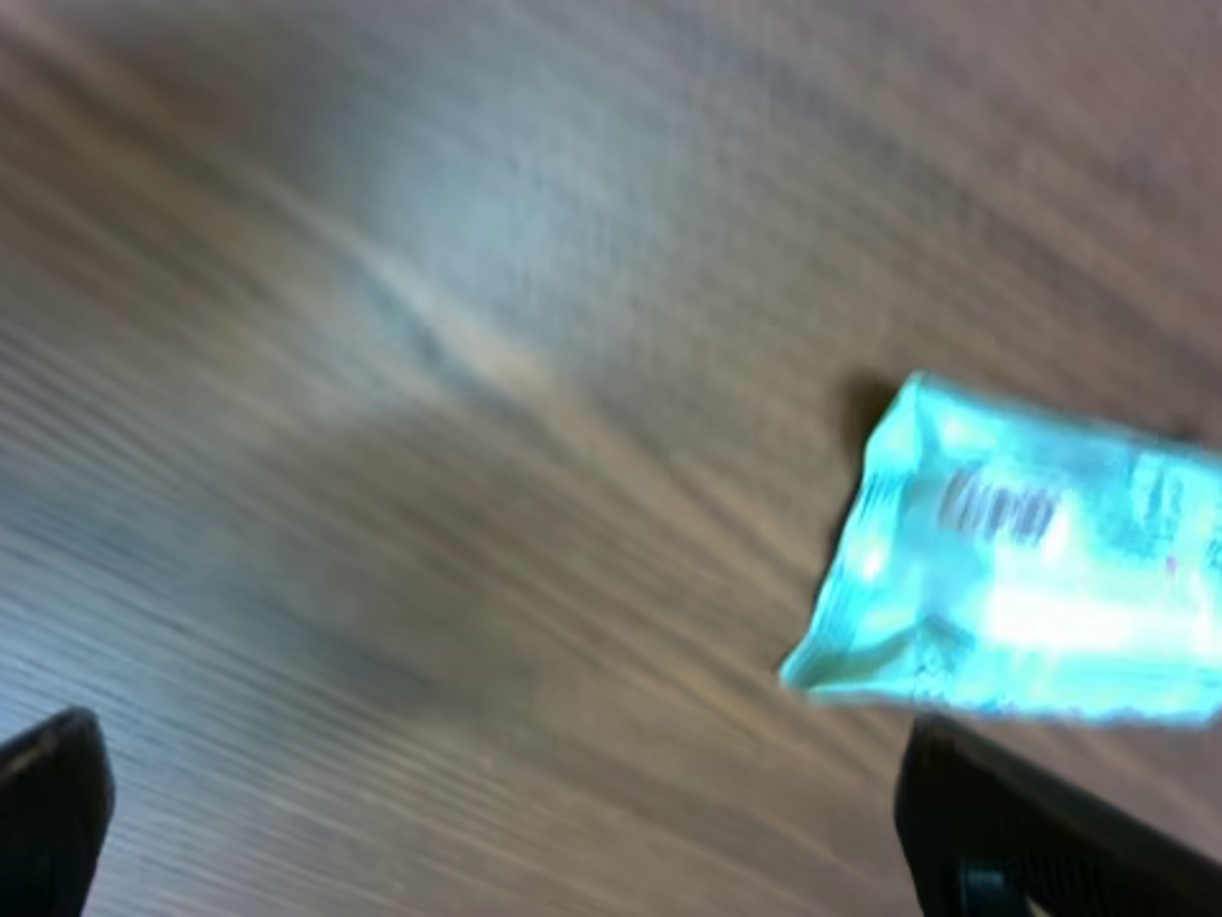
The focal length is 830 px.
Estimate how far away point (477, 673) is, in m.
0.198
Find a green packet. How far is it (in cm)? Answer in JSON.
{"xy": [1075, 556], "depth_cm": 21.5}
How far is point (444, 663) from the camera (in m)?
0.195
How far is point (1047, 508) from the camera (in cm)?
21.3
